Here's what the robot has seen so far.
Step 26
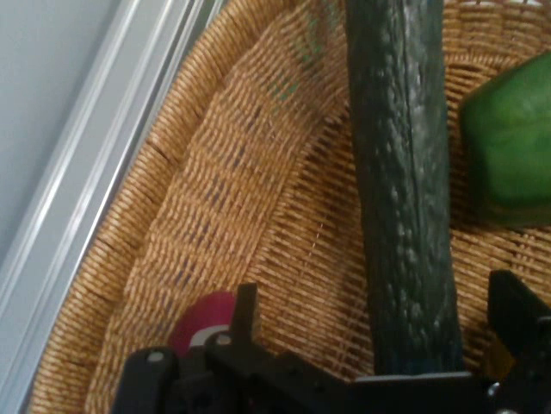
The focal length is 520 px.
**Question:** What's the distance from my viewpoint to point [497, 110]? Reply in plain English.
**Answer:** It's about 20.5 centimetres away.

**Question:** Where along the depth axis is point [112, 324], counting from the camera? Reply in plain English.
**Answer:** Approximately 22.8 centimetres.

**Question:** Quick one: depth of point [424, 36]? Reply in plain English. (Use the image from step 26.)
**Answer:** 19.6 centimetres, roughly.

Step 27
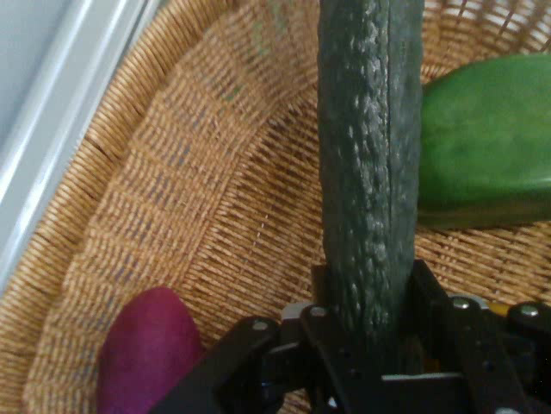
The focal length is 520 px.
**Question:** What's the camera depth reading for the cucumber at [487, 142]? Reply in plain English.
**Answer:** Depth: 20.4 centimetres.

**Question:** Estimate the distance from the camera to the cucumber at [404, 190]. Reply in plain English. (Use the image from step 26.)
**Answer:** Around 19.8 centimetres.

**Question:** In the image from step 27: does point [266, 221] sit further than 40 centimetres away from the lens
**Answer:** No

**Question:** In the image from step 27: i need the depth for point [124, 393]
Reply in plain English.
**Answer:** Around 21.7 centimetres.

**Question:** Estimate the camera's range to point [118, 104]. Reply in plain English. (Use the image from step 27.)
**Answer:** 23.7 centimetres from the camera.

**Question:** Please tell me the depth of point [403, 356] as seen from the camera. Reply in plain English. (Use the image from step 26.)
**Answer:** 19.6 centimetres, roughly.

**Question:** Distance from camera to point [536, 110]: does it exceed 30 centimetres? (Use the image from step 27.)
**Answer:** No

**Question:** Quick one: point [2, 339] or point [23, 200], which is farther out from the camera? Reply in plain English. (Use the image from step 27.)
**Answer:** point [23, 200]

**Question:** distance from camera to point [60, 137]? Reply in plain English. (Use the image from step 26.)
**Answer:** The depth is 37.1 centimetres.

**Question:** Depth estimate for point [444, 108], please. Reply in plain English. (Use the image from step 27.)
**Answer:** Around 21.2 centimetres.

